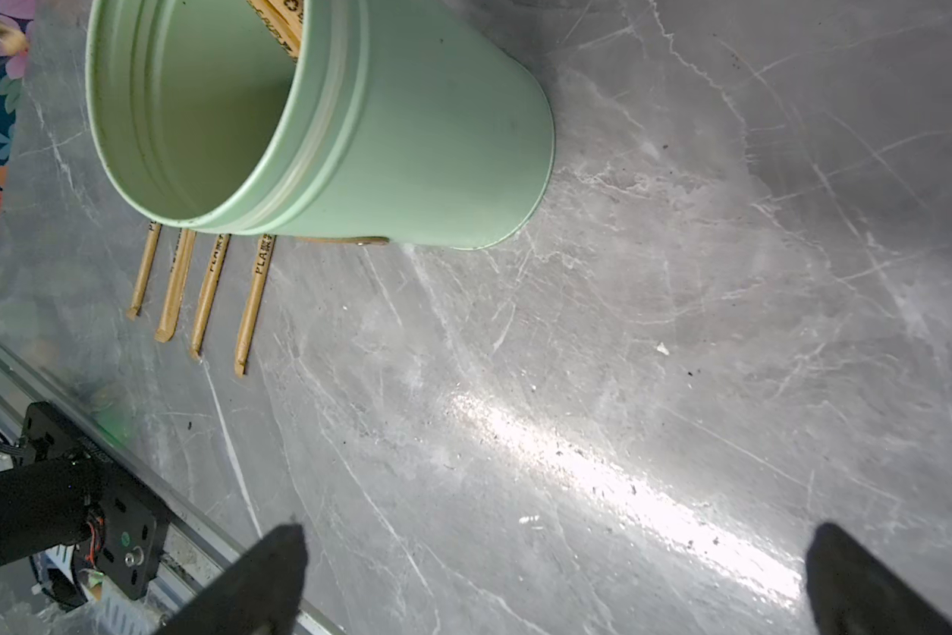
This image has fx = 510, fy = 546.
1. To point the jaws dead-on at the container at (393, 136), how much should they move horizontally and vertically in the gripper's own frame? Give it in cm.
left by 4.7 cm, up by 5.0 cm
2. Estimate how much forward motion is left before the fingertips draw even with the container at (393, 136). Give it in cm.
9.6 cm
